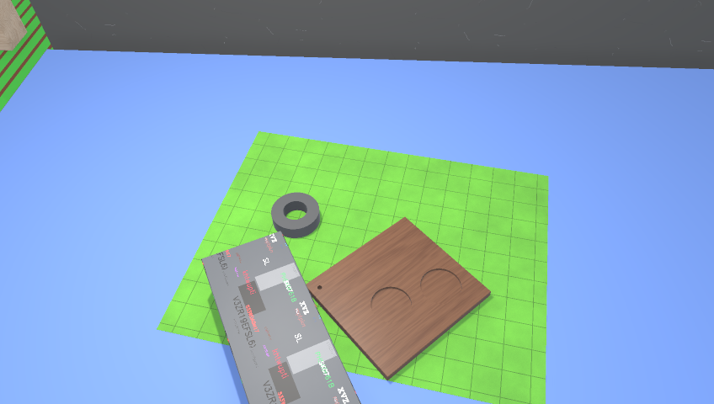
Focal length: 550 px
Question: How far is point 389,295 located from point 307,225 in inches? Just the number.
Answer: 5.6

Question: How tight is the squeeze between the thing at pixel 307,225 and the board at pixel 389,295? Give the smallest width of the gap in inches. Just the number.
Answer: 2.5

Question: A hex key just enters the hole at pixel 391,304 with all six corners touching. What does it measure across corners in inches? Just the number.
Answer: 1.9

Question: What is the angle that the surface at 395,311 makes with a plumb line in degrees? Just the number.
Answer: 90

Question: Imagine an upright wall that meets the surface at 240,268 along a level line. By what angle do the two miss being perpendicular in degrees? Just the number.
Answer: 0

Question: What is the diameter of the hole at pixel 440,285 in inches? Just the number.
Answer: 2.0

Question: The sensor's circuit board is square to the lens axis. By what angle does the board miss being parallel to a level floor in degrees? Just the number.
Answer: 41

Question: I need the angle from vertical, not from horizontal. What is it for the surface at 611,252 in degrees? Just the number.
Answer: 90

